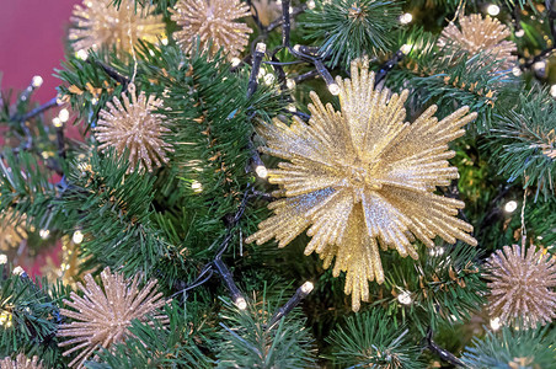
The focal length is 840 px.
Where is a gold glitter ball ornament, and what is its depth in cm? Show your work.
Position in the image: (363, 181)
Endpoints: (279, 245), (466, 107)
Span in pixels = sqrt((466 - 279)**2 + (245 - 107)**2) = 232 px
Physical span ~ 14.0 cm
Depth = focal length * physical span / span in pixels = 840 * 14.0 / 232 = 50.7 cm
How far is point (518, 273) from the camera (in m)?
0.518
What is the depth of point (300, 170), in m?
0.504
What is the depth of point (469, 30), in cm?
56.8
